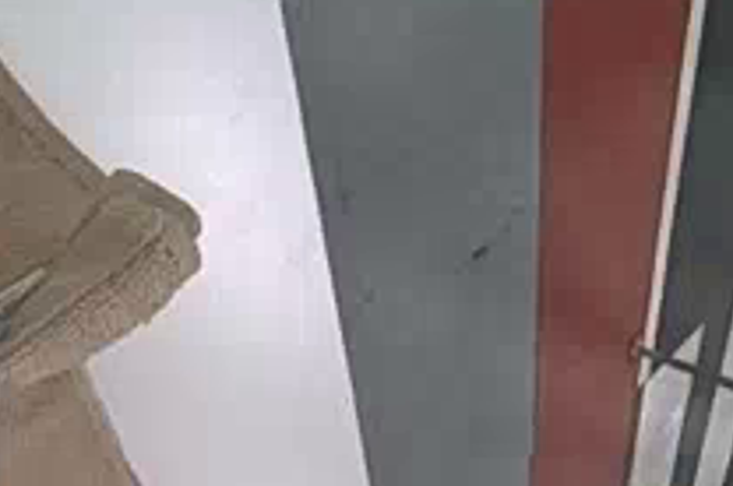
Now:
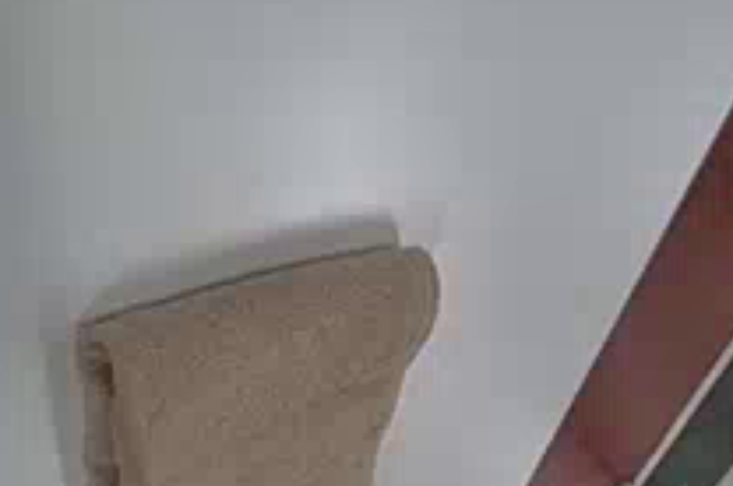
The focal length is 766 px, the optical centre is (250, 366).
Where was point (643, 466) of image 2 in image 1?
[646, 318]
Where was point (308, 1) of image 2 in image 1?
out of view
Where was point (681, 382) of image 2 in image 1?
[640, 216]
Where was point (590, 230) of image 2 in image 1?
out of view
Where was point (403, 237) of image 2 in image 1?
out of view
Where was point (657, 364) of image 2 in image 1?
[605, 206]
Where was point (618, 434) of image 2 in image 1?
[603, 293]
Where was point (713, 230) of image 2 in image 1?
[589, 47]
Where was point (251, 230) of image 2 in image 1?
out of view
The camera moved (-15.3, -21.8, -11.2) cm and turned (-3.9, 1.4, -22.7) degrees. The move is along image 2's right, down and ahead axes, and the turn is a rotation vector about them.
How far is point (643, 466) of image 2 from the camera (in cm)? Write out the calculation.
In image 1: (646, 318)
Lens distortion: small
With the camera's turn undone = (646, 318) rotated by (3.9, -1.4, 22.7) degrees = (621, 419)
Shift in y = 419 - 466 = -47 px
Pixels from centre = 419 - 366 = 53 px
Depth = (focal length * move down - pixels from centre * move ahead) / shift = (766 * (-21.8) - 53 * (-11.2)) / (-47) = (-16698.8 - (-593.6)) / (-47) = -16105.2 / (-47) = 342.7 cm
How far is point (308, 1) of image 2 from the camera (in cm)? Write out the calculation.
In image 1: out of view, so can't triangulate
Estimated depth ~ 27.2 cm
